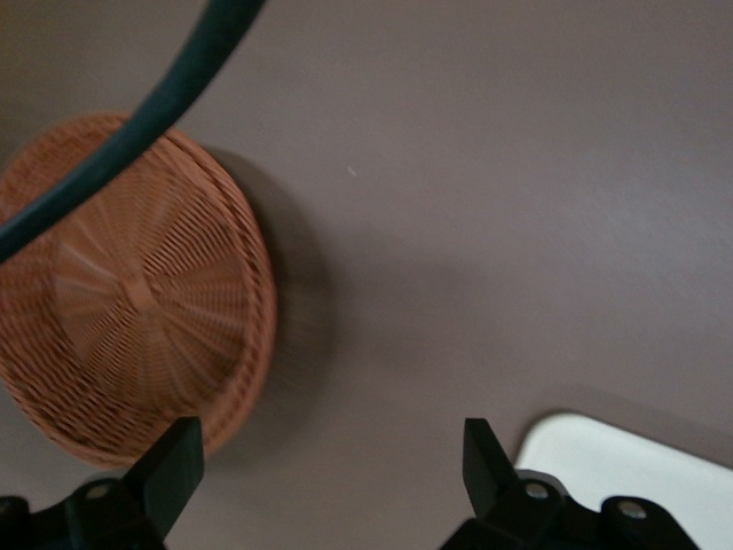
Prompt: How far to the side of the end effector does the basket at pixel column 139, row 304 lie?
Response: 7.5 inches to the left

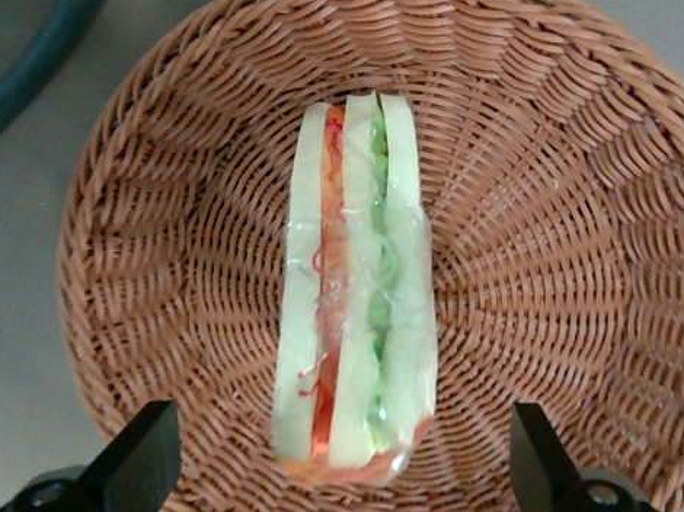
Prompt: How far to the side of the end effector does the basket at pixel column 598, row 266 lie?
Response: 4.2 inches to the right

